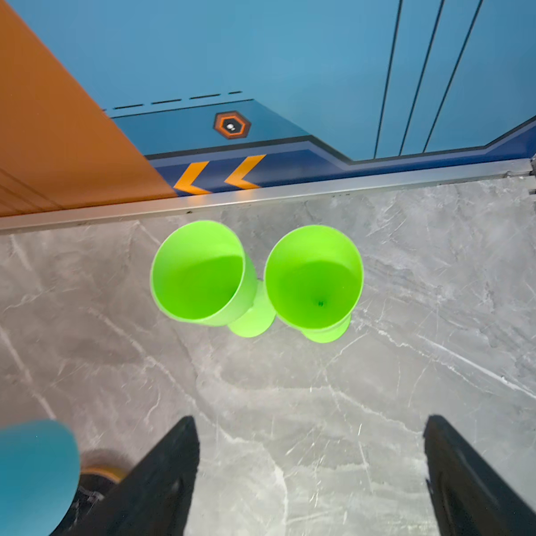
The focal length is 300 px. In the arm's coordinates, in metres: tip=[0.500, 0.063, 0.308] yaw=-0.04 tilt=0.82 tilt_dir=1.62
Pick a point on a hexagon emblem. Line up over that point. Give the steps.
Hexagon emblem: pixel (233, 125)
Spot straight below the gripper: (330, 389)
Gap right in the picture ≈ -0.111 m
Gap up in the picture ≈ 0.292 m
Picture right, in the arm's axes = (cos(yaw), sin(yaw)) = (cos(-0.04), sin(-0.04)) = (0.999, -0.040)
Picture up, in the arm's axes = (-sin(yaw), cos(yaw)) = (0.040, 0.999)
Move = gap right × picture right + gap up × picture up = -0.111 × (0.999, -0.040) + 0.292 × (0.040, 0.999) = (-0.099, 0.296) m
Target = tip + move = (0.500, 0.063) + (-0.099, 0.296) = (0.401, 0.359) m
Distance to move = √((-0.099)² + 0.296²) = 0.312 m
Already lined up (within 0.02 m)? 0.312 ≥ 0.02, so no
